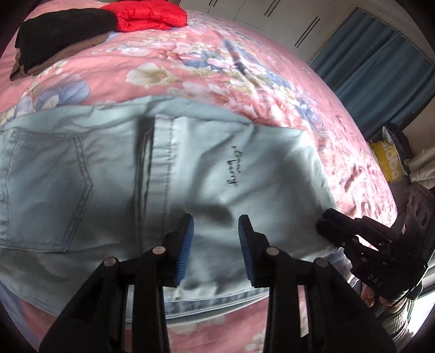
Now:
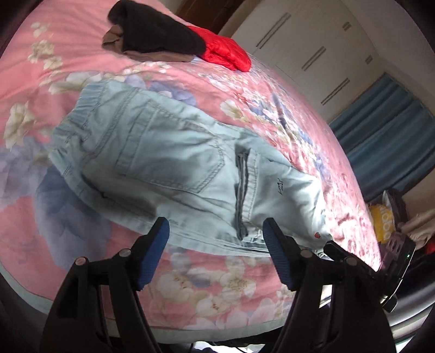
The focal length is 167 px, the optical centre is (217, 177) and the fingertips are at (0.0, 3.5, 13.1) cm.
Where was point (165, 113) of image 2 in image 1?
[27, 140]
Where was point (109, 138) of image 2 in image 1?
out of view
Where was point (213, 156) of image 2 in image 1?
[73, 179]
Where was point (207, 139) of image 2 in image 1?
[63, 152]
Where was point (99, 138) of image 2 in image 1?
out of view
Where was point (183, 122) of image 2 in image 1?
[41, 142]
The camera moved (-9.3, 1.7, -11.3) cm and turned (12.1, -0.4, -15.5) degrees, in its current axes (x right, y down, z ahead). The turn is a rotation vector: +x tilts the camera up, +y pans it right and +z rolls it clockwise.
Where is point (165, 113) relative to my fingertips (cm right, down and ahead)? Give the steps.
In image 1: (27, 140)
Lens distortion: too large to triangulate
Depth: about 19.0 cm
Right of the camera: about -6.5 cm
Down from the camera: about -8.0 cm
Offset = (right, down, depth) - fingertips = (-6.5, -8.0, 19.0) - (0.0, 3.5, 13.1) = (-6.5, -11.5, 5.9) cm
Would closing now pinch that exact spot? no
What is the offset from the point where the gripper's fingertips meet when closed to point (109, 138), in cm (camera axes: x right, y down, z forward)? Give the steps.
In image 1: out of view, so can't triangulate
Depth: about 13.5 cm
Right of the camera: about -10.6 cm
Down from the camera: about -3.8 cm
Offset = (right, down, depth) - fingertips = (-10.6, -3.8, 13.5) - (0.0, 3.5, 13.1) = (-10.6, -7.3, 0.4) cm
Would closing now pinch that exact spot? no
